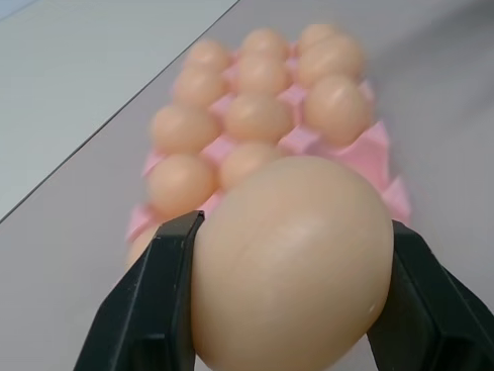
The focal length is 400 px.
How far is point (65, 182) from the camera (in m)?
0.284
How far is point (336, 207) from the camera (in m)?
0.070
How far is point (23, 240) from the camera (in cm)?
24.9
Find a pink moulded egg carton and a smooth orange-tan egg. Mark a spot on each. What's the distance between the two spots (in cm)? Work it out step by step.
Pink moulded egg carton: pixel (366, 156), depth ≈ 21.1 cm
Smooth orange-tan egg: pixel (336, 108), depth ≈ 22.1 cm
Offset in the image plane ≈ 3.1 cm
Depth offset = 22.1 - 21.1 = 1.0 cm
Straight-line distance = √(offset in the image plane² + depth offset²) = √(3.1² + 1.0²) = 3.3 cm
